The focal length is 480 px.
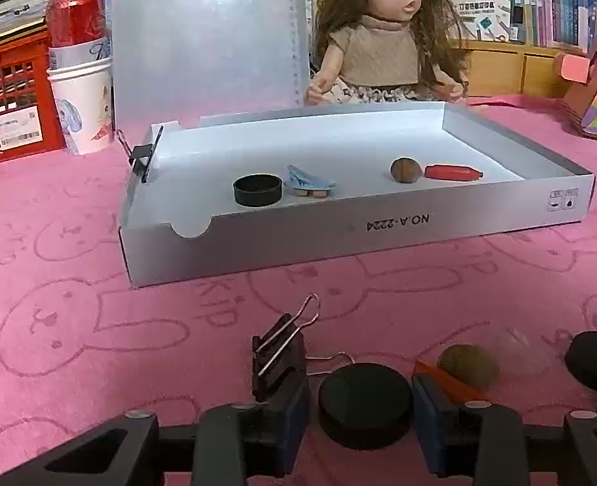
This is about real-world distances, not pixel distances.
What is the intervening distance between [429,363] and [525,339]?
0.161 ft

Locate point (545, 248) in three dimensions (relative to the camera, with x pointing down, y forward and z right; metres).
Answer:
(0.002, 0.271, 0.152)

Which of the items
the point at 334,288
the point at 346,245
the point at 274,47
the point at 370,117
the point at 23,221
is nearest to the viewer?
the point at 334,288

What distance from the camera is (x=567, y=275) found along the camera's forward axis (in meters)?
0.24

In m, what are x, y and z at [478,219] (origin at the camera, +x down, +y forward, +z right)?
(-0.015, 0.275, 0.107)

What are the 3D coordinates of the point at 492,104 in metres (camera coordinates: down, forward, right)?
(-0.203, 0.631, 0.272)

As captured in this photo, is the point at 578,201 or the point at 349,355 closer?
the point at 349,355

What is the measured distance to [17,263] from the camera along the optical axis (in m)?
0.28

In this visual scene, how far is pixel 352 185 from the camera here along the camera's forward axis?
1.155ft

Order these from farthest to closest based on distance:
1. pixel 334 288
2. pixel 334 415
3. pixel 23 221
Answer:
pixel 23 221, pixel 334 288, pixel 334 415

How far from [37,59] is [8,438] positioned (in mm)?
469

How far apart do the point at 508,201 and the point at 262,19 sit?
1.213ft

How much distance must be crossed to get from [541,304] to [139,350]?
0.641 feet

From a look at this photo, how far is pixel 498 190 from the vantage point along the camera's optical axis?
26.8cm

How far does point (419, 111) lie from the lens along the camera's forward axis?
1.556 feet

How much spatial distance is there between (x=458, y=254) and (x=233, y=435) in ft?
0.68

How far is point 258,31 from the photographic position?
50.8cm

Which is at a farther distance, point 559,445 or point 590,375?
point 590,375

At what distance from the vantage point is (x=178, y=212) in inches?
12.66

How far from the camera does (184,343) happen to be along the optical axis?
20.7cm

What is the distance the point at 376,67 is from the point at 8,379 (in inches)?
19.28

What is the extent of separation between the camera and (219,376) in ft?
0.62

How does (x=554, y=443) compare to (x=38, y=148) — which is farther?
(x=38, y=148)
